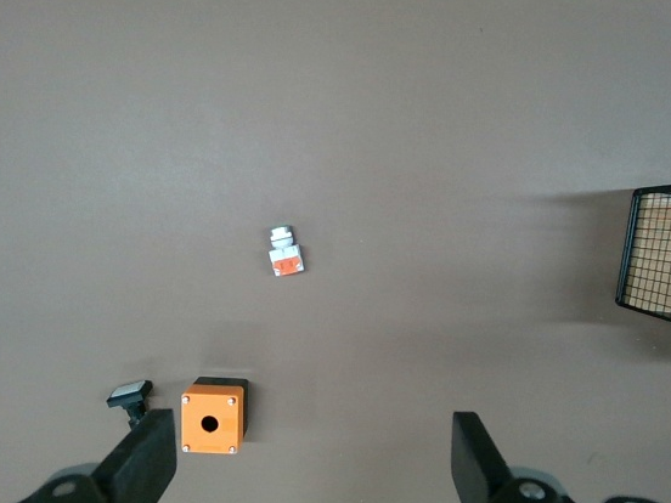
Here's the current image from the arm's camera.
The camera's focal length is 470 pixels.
Measured from the camera, the point at (207, 142) is 622 mm away.
The orange-red block at (285, 250) lies at roughly 606 mm from the camera.
In camera coordinates, the point at (389, 109) has a depth of 614 mm.
Measured from the camera, the point at (387, 65) is 610 mm away.
The camera's distance to the point at (381, 427) comes out to 648 mm.
The depth of the point at (248, 210) is 628 mm.
The point at (12, 379) has a depth from the camera of 651 mm.
